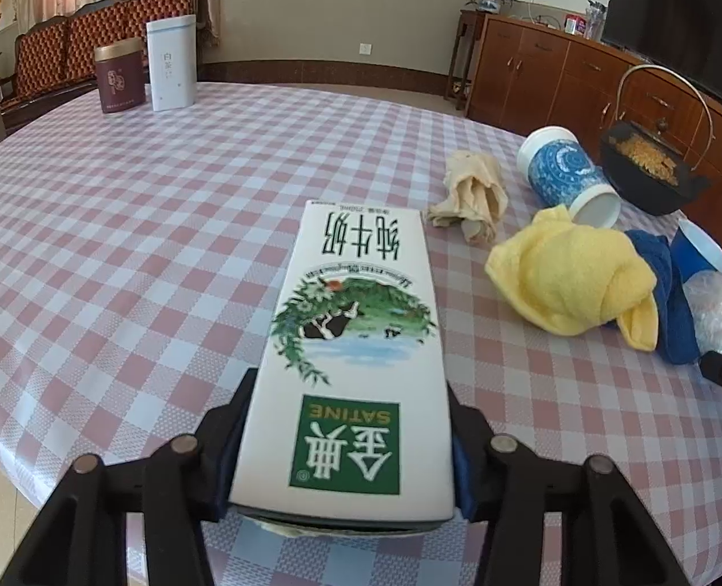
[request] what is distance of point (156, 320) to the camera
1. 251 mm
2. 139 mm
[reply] 2. 139 mm
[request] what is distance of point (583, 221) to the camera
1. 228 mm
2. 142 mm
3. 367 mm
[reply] 1. 228 mm
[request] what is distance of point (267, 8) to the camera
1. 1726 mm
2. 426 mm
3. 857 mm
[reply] 1. 1726 mm
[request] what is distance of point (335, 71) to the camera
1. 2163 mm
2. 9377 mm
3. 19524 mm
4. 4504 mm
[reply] 1. 2163 mm
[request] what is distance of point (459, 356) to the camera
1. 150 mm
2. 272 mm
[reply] 1. 150 mm
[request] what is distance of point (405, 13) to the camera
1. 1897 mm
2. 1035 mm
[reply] 1. 1897 mm
